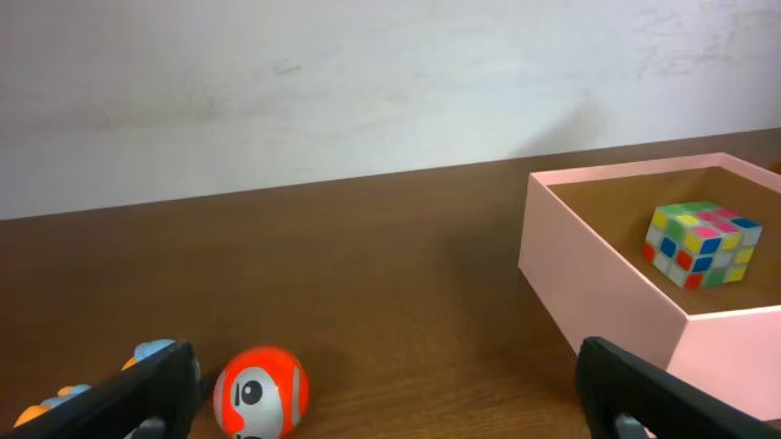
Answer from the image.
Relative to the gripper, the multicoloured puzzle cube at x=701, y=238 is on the right.
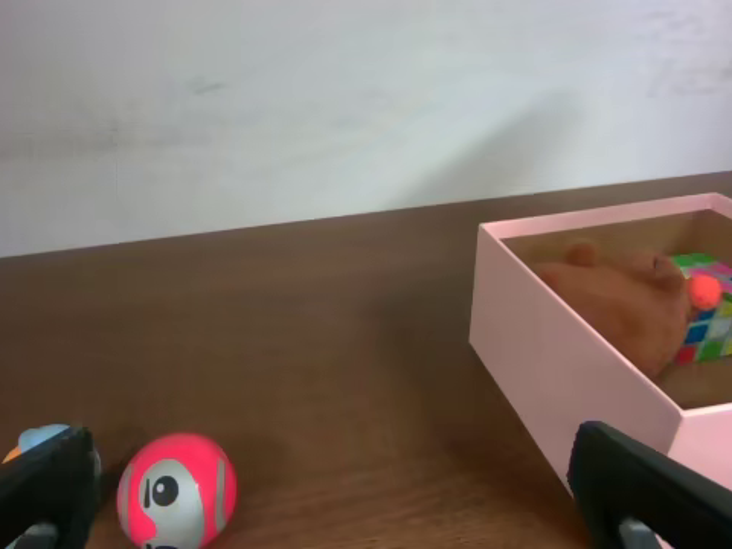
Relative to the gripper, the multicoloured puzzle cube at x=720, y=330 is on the right.
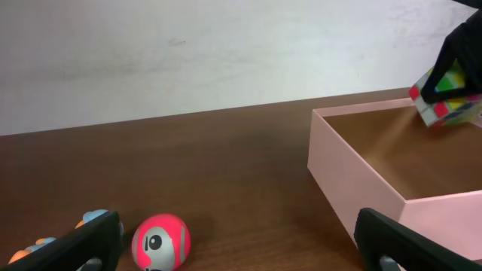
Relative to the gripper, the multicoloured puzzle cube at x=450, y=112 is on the right.
